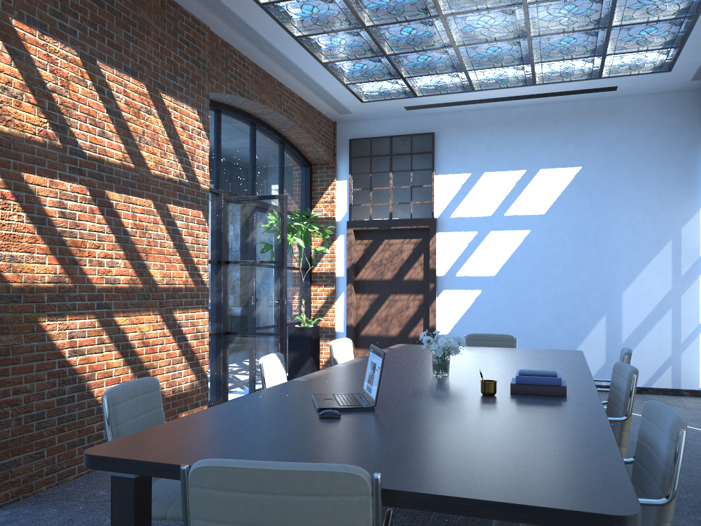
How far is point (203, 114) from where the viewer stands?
5.97 m

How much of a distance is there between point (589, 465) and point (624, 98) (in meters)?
7.51

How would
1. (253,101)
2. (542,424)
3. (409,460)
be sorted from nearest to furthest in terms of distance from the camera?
(409,460)
(542,424)
(253,101)

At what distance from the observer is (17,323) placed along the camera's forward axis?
3.93 metres

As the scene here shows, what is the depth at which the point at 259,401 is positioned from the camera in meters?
3.09

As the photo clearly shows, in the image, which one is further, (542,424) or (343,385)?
(343,385)

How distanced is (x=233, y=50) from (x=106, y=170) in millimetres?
2590

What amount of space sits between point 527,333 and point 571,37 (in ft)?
13.0

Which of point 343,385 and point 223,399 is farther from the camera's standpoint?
point 223,399

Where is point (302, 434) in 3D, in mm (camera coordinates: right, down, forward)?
(-191, 583, 2400)

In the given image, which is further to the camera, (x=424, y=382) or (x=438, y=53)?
(x=438, y=53)

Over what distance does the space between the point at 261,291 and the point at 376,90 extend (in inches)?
124

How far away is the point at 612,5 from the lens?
220 inches

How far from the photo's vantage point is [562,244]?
27.6 ft

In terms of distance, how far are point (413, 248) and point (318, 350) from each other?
2.22 meters

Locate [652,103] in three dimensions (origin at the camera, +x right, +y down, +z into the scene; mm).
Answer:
(4011, -2448, 8067)

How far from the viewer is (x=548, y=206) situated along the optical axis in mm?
8487

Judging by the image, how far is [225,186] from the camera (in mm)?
7285

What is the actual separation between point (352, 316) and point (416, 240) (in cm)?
152

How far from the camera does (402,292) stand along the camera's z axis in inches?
363

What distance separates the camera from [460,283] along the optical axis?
8.89 metres

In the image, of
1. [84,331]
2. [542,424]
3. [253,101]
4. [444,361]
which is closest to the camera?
[542,424]

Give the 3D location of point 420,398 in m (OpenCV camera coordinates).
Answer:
(0.37, 0.59, 3.21)
